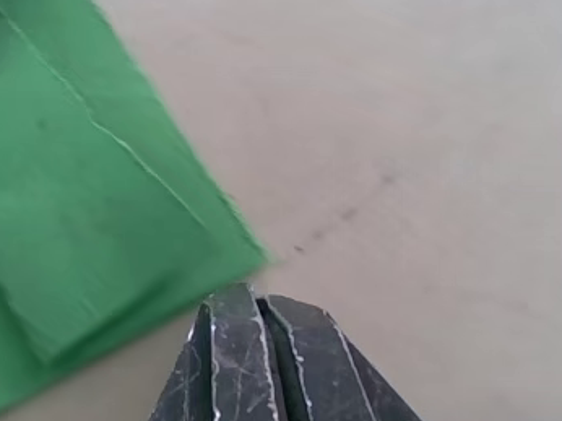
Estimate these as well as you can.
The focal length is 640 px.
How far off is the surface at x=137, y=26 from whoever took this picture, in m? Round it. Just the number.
0.14
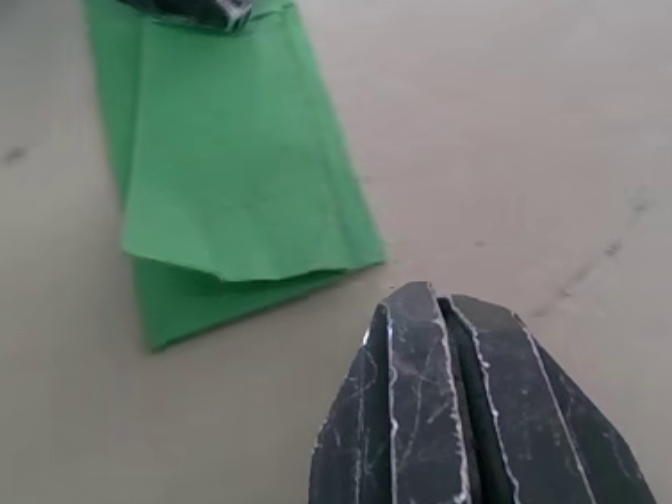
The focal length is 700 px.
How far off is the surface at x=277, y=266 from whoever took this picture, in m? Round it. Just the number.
0.12
